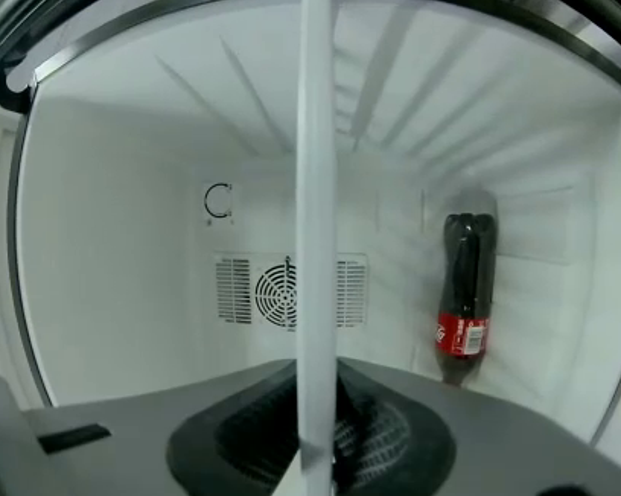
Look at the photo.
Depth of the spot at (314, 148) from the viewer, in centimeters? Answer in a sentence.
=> The distance from the camera to the spot at (314, 148) is 7.4 centimetres.
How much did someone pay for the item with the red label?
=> I can't tell what it cost from the photo.
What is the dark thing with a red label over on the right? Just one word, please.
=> Bottle
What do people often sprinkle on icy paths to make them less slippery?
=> Salt or grit
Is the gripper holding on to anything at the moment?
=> Nothing that I can see
